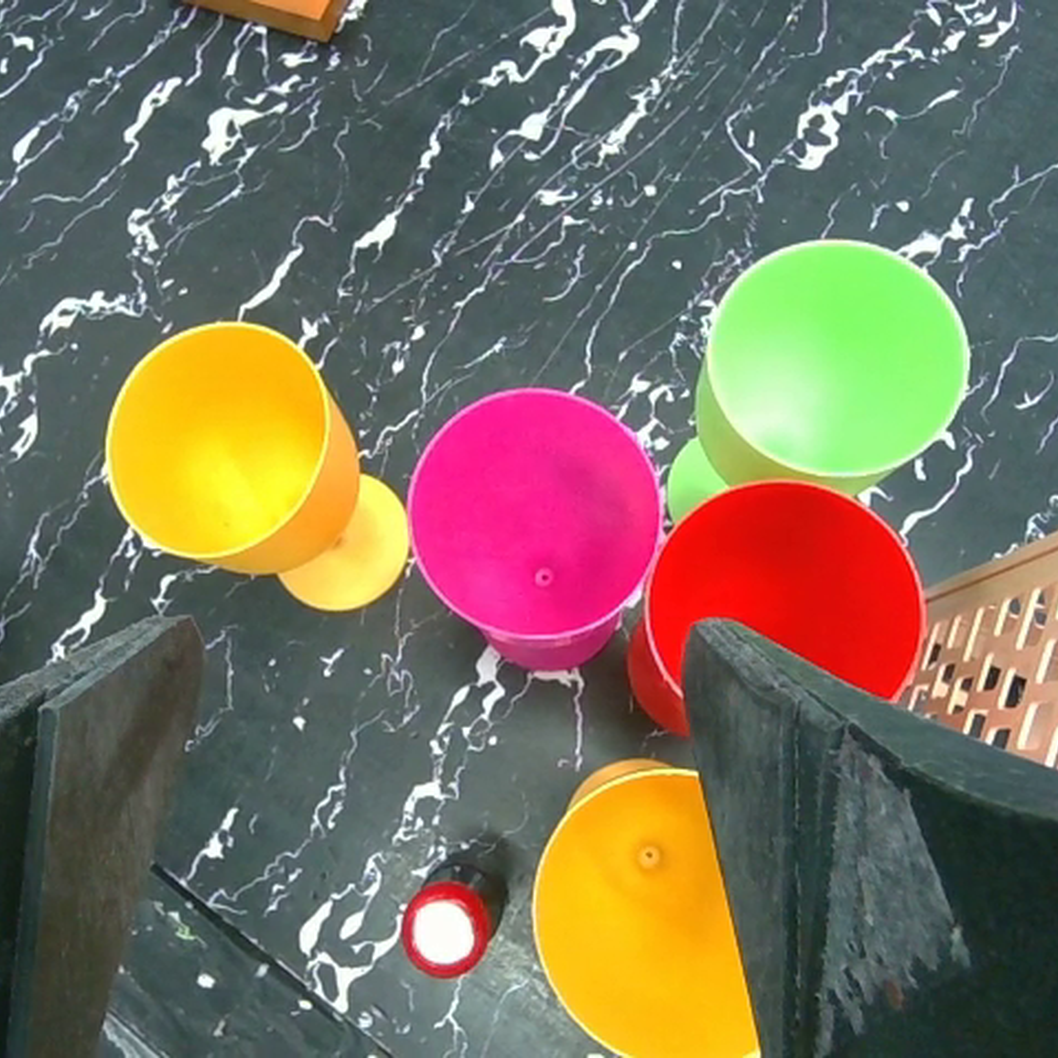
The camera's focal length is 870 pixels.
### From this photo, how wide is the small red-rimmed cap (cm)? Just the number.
3.5

